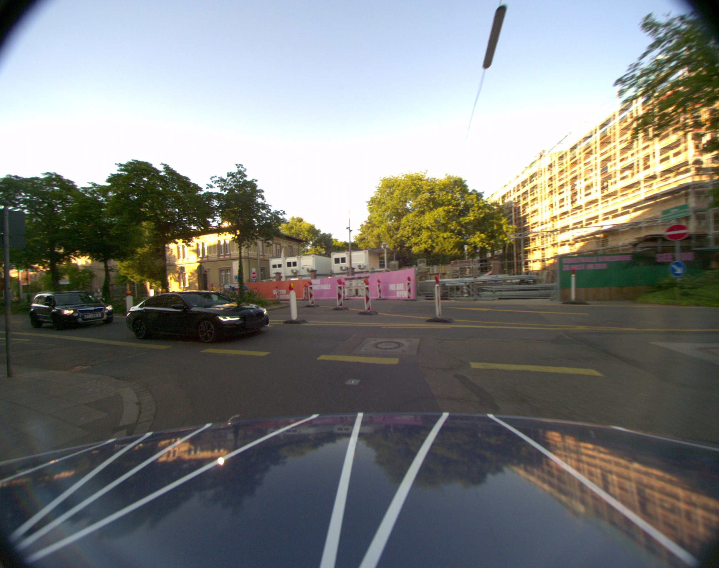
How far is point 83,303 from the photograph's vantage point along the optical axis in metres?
12.5

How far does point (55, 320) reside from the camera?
1079 cm

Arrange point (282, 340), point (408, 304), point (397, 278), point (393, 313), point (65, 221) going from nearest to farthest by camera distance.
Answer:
point (282, 340) → point (393, 313) → point (408, 304) → point (397, 278) → point (65, 221)

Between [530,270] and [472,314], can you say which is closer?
[472,314]

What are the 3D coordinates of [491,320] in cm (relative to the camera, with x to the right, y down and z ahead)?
(430, 112, 835)

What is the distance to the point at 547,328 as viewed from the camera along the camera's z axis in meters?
6.89

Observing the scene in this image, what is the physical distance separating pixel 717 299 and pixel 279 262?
3657 centimetres

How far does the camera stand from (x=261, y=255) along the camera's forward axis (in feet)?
129

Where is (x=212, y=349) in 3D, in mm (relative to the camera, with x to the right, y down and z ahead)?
(-3951, 1668, 6721)

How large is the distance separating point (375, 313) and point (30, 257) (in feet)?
102

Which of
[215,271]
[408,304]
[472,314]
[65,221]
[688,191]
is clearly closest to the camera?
[472,314]

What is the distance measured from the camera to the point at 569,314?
862 cm

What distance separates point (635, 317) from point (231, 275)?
40.1 meters

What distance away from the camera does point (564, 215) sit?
121 ft

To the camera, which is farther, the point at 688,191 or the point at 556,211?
the point at 556,211

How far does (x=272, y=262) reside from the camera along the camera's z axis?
36537 mm

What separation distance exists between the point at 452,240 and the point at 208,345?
38012 millimetres

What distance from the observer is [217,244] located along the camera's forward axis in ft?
124

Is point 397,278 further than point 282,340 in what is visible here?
Yes

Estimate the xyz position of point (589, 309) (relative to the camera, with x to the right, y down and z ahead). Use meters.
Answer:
(8.50, 0.85, 9.39)

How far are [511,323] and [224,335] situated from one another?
8.46 m

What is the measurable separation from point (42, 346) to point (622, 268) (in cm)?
2207

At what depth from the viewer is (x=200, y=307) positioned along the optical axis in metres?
8.59
